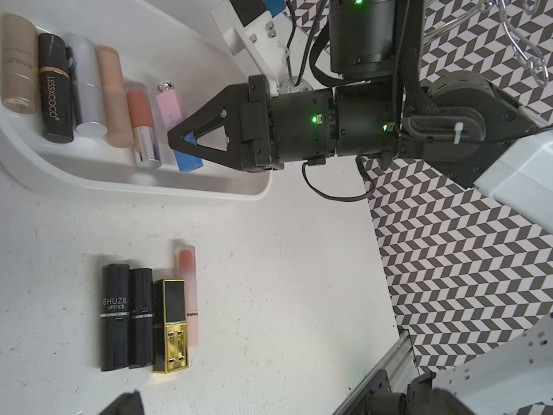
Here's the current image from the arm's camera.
Question: depth of the surface at (536, 337)
(in m) Number only.
Answer: 0.325

Question: Is the surface at (260, 113) out past 0.63 metres from the camera?
Answer: No.

Question: How far away does the surface at (299, 292) sit from the point where this was shot (m)? Number only.
Answer: 0.458

Question: Is the distance from the camera to the surface at (472, 153) greater than the distance to the surface at (118, 139)?
Answer: No.

